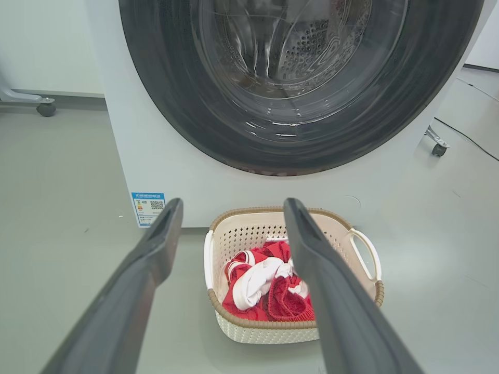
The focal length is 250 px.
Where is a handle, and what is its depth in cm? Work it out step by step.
Pixel: (354, 232)
Edges: (353, 228), (380, 279)
Apparent size = sqrt((380 - 353)^2 + (279 - 228)^2) = 58 px
True size ≈ 10.6 cm
Depth = focal length * true size / apparent size = 250 * 10.6 / 58 = 45.7 cm
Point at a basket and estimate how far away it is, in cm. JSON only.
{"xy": [241, 229], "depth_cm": 54.5}
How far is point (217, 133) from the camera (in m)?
0.433
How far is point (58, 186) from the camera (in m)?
0.745
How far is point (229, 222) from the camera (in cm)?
51.5
